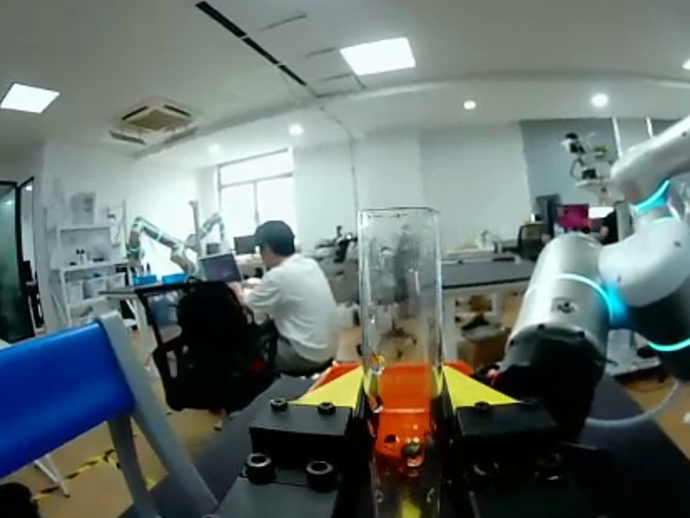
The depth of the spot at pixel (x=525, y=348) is 0.7 feet.
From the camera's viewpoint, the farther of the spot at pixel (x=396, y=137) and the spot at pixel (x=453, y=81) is the spot at pixel (x=396, y=137).
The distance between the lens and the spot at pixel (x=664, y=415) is 3.6 feet.
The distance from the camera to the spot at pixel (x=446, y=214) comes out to 16.3 feet.
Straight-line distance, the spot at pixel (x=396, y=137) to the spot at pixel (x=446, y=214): 4.5 feet.
